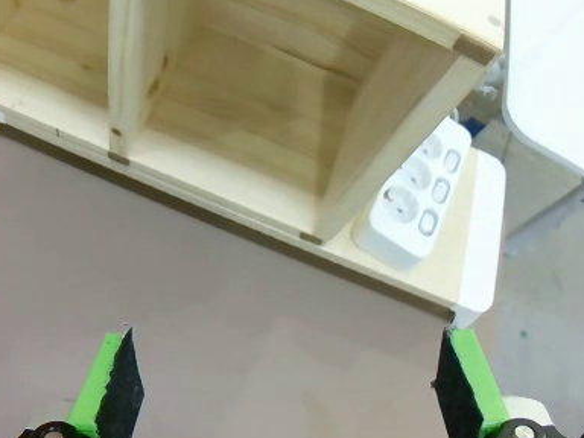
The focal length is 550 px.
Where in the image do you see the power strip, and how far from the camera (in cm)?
(412,209), 50.9 cm

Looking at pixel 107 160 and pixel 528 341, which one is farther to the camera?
pixel 528 341

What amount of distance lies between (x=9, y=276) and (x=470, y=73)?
0.424 m

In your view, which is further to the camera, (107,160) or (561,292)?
(561,292)

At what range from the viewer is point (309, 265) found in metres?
0.555

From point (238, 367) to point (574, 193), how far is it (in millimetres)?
790

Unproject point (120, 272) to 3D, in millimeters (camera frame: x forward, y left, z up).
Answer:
(498, 160, -52)

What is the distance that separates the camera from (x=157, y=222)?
1.735 feet

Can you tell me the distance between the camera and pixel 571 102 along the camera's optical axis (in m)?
0.826

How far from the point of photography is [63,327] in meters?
0.463

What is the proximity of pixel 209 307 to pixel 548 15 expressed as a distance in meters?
0.834

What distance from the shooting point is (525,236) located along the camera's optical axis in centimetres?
112.8

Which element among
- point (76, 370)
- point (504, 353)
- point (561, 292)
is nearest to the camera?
point (76, 370)

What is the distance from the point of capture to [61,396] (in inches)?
17.26

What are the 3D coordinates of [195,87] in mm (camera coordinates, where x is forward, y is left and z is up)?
(518, 93, 127)

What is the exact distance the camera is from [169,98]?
1.659ft

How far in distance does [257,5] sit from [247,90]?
0.085 meters

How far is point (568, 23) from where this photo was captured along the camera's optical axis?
927 mm
